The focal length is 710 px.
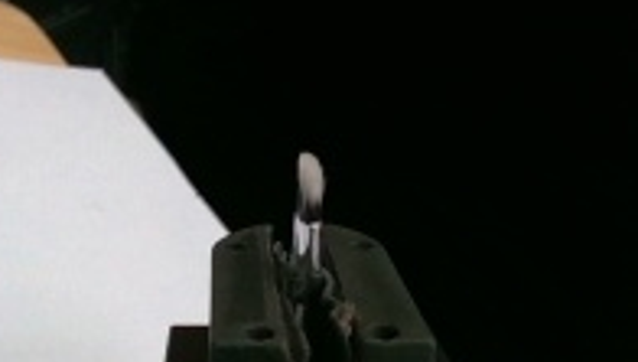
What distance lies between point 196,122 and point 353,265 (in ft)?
4.325

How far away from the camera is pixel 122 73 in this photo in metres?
1.464

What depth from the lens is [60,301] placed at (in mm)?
321

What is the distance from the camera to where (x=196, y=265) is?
420mm

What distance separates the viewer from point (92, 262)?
358 mm

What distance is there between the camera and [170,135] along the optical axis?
142.0cm

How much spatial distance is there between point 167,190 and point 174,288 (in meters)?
0.089

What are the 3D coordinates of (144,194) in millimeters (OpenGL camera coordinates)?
(-111, -8, -438)

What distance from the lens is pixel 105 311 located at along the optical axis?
1.109 ft

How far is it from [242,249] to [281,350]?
0.103 ft

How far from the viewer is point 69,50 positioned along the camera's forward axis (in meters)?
1.431

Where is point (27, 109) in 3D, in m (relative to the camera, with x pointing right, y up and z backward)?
(-0.177, 0.044, -0.417)

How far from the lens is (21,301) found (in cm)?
30.3

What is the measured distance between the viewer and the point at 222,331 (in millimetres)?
81

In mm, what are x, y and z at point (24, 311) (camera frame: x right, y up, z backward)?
(-133, -58, -301)

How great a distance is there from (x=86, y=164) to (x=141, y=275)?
8.6 centimetres
